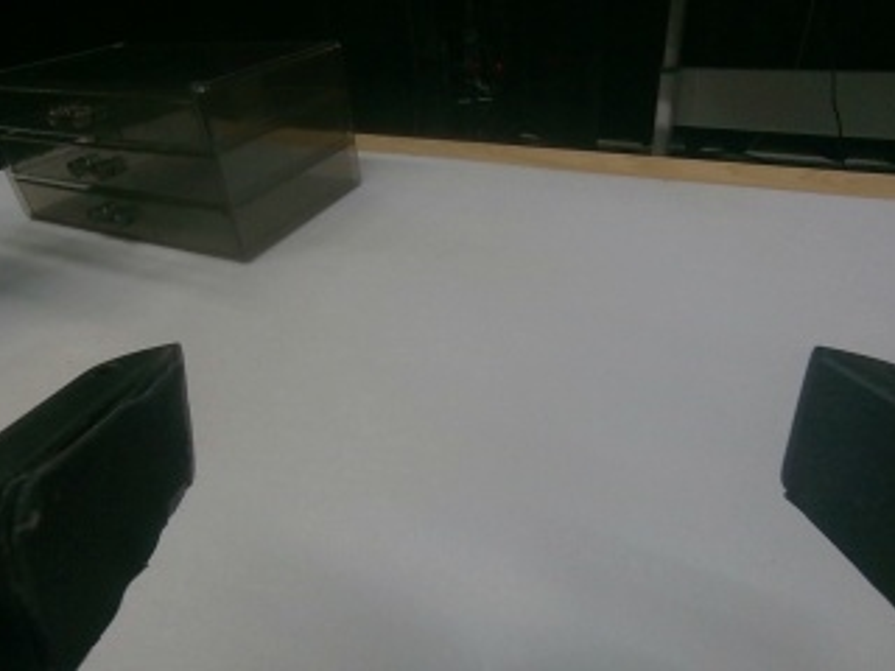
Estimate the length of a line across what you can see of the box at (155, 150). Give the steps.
True span ≈ 25.5 cm
Endpoints: (1, 150), (353, 150)
Apparent span = 353 - 1 = 352 px
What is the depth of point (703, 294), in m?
0.30
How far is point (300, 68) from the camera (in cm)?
38.0
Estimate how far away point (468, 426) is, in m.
0.24
